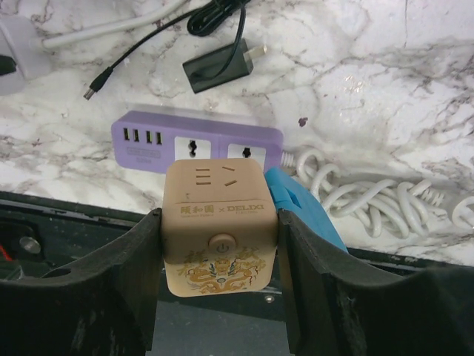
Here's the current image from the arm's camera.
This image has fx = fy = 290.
- If the robot was trying to centre the purple plastic power strip, did its aim overshoot to the left?
= no
- With equal real widths, which would appear narrower in the image: the black rectangular plug adapter or the beige cube-shaped socket block located at column 219, row 222?
= the black rectangular plug adapter
- If the arm on the image's right takes whichever of the two is further right, which does it take, the purple plastic power strip or the beige cube-shaped socket block located at column 219, row 222?
= the beige cube-shaped socket block
- Suppose a sound pulse were emitted from the camera. Which would it hit sooner, the beige cube-shaped socket block located at column 219, row 222 or the black rectangular plug adapter?
= the beige cube-shaped socket block
